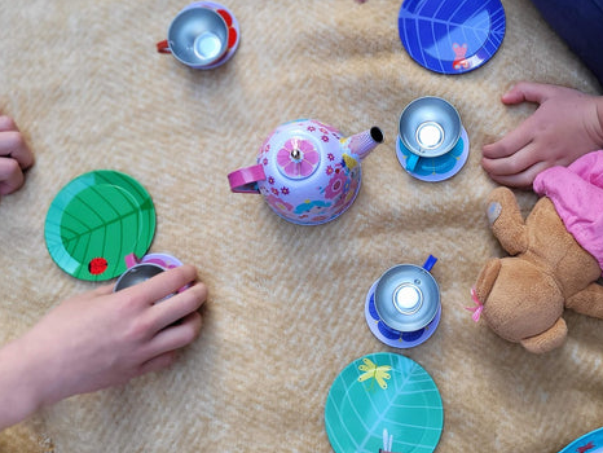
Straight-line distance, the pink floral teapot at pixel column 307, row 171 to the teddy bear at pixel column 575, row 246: 230 mm.
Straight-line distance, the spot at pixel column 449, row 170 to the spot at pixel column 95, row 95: 336 mm.
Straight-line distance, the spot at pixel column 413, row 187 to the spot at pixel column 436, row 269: 77 mm.
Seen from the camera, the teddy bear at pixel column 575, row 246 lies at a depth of 869 mm.
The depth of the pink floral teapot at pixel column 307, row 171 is 858 mm.
